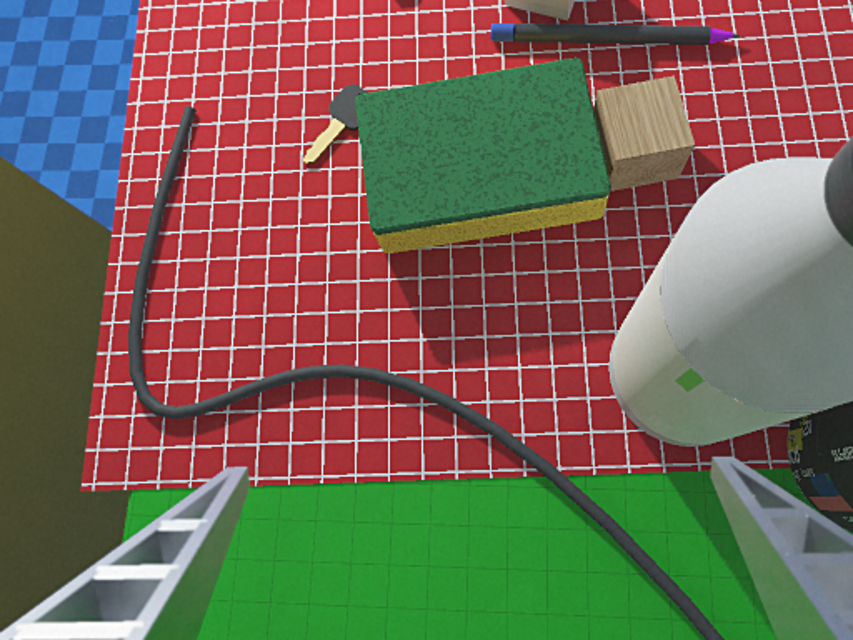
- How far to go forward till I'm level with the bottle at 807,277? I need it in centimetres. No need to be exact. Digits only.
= 3
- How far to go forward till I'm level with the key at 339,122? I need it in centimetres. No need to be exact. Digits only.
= 27
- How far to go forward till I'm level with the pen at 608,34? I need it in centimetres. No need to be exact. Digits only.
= 28
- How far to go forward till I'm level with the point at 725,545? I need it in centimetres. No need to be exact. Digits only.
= 14
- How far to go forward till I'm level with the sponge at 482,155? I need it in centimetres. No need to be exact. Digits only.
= 22
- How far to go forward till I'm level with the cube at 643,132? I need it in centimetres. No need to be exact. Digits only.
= 22
